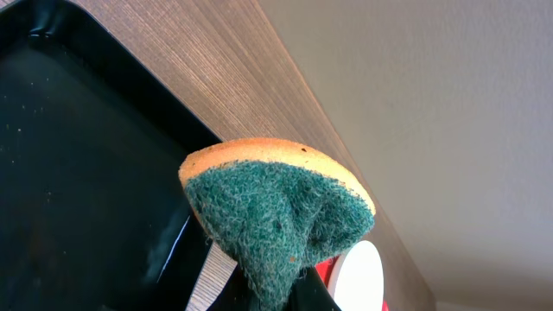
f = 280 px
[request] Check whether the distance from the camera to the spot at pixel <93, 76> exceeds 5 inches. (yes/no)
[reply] Yes.
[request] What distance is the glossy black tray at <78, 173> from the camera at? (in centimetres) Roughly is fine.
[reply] Depth: 19 centimetres.
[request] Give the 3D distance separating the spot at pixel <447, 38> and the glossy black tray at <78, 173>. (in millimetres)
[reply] About 422 millimetres.
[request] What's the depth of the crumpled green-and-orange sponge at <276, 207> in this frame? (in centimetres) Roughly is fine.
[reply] Its depth is about 7 centimetres.
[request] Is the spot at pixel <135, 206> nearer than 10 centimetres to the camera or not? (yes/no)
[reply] No.
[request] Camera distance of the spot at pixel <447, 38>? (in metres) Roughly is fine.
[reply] It's about 0.35 metres away.
